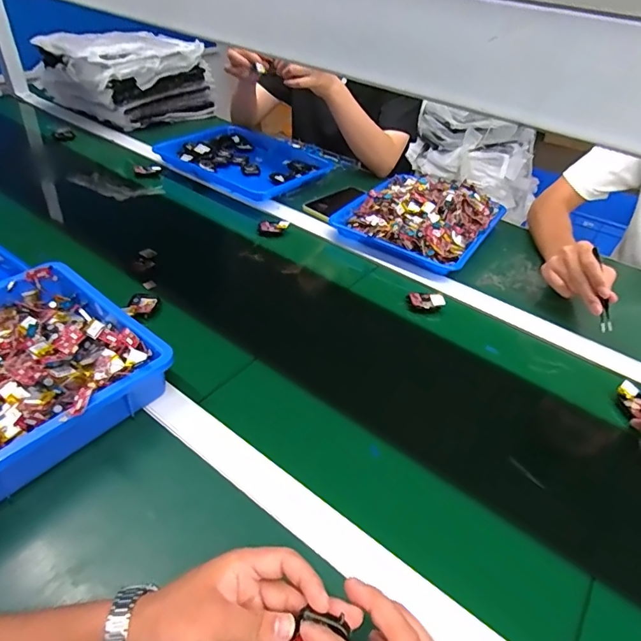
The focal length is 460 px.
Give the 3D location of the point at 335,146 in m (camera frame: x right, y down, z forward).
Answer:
(0.038, -0.440, 1.158)

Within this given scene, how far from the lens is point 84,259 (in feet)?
5.20

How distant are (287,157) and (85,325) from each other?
2.146 ft

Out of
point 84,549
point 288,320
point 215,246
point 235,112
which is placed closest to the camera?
point 84,549

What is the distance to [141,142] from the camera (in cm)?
111.8

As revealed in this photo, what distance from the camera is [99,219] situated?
1542 mm

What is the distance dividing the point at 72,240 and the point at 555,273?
1458 millimetres

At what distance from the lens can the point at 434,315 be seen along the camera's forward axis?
67.2cm

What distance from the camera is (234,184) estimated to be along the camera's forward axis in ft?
2.99

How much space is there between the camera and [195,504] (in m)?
0.41

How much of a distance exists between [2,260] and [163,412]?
377mm

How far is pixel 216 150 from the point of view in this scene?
0.96m

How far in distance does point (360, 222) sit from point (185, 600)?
2.083 feet

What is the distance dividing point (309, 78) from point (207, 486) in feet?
2.41

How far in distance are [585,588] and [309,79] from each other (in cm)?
84.6

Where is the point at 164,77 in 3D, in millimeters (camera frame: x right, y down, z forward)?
(-363, -565, 1066)

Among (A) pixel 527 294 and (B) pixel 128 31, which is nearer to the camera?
(A) pixel 527 294

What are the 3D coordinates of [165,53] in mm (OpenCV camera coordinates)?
(-353, -610, 1048)

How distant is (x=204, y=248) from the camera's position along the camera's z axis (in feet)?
6.03

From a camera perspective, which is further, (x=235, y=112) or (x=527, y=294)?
(x=235, y=112)

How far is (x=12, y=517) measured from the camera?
1.321 feet

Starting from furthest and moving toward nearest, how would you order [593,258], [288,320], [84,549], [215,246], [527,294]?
[215,246], [288,320], [527,294], [593,258], [84,549]
